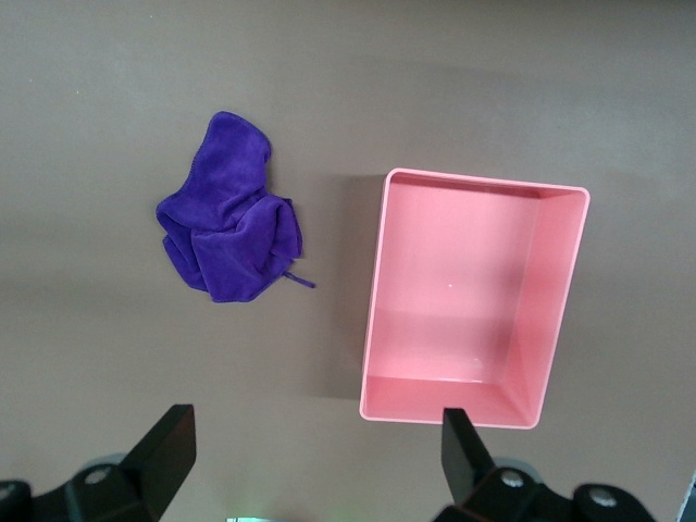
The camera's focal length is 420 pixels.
the purple cloth_width: 0.149 metres
longest side of the purple cloth: 0.215 metres
distance from camera to the purple cloth: 0.538 metres
